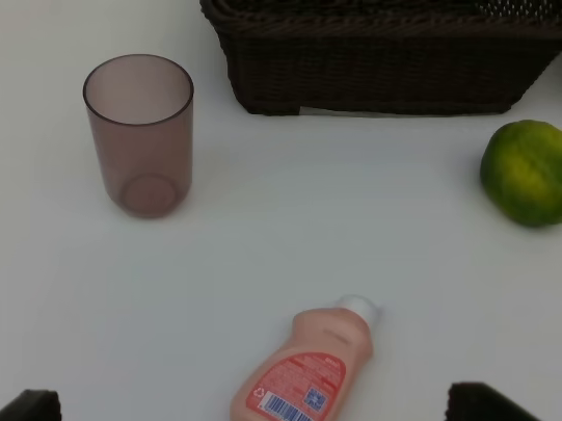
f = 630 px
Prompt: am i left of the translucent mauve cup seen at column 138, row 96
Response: no

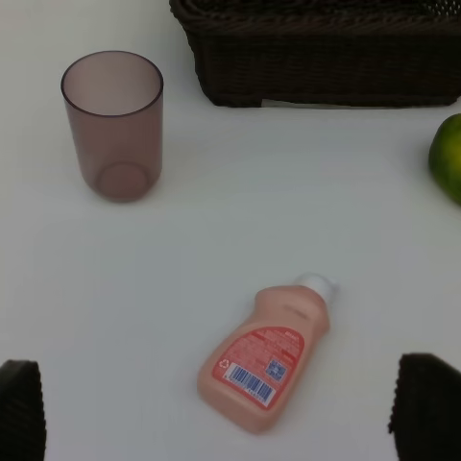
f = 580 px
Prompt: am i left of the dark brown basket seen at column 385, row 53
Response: yes

